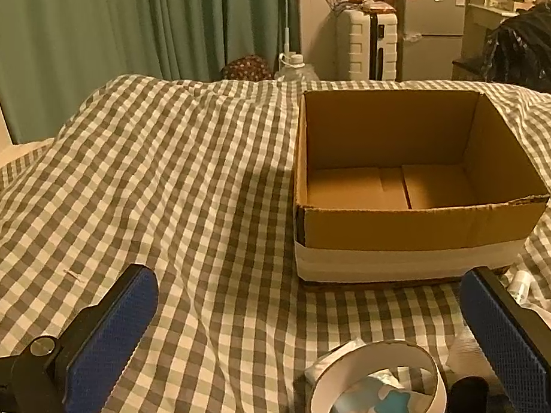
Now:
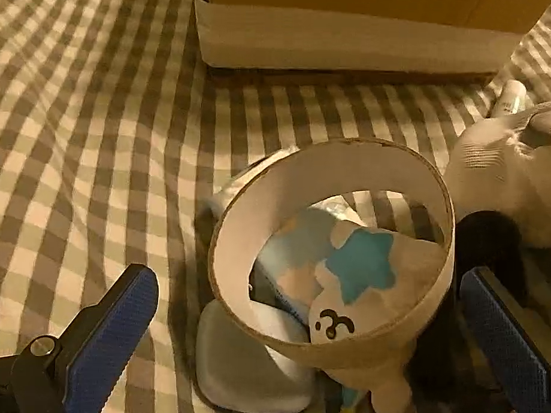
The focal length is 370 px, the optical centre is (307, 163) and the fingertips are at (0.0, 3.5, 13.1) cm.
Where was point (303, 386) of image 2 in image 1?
out of view
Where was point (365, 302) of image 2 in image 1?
out of view
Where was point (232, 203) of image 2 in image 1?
[320, 376]
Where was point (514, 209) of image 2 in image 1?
[489, 375]
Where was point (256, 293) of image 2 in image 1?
out of view
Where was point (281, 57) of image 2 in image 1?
[351, 276]
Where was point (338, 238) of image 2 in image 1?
[382, 394]
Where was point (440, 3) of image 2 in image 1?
[457, 237]
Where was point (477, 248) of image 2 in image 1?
[464, 397]
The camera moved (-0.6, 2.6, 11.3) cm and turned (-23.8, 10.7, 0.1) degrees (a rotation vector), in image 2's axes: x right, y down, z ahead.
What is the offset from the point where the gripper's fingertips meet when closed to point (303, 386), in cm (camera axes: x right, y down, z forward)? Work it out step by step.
Same point in image 1: out of view, so can't triangulate
Depth by eye: about 12.1 cm
Right of the camera: about -0.1 cm
Down from the camera: about 8.4 cm
From the fingertips = (right, down, depth) - fingertips = (-0.1, 8.4, 12.1) - (0.0, 3.5, 13.1) = (-0.1, 4.9, -1.0) cm
Would closing now pinch that exact spot? no
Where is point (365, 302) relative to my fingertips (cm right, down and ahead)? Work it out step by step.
Same point in image 1: out of view, so can't triangulate
Depth by eye: about 11.5 cm
Right of the camera: about 1.9 cm
Down from the camera: about 4.6 cm
From the fingertips = (right, down, depth) - fingertips = (1.9, 4.6, 11.5) - (0.0, 3.5, 13.1) = (1.9, 1.1, -1.6) cm
Would closing now pinch that exact spot? yes
